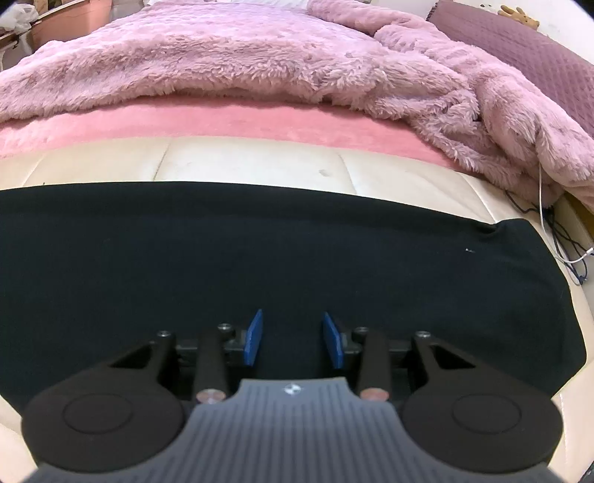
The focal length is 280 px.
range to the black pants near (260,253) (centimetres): 16.4
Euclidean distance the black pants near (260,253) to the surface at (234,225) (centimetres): 2.9
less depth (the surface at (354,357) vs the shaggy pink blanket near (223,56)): surface at (354,357)
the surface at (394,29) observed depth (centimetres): 69.0
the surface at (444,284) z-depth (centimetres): 16.4
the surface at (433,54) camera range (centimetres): 41.4
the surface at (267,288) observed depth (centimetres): 15.1
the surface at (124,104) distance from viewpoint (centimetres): 29.6
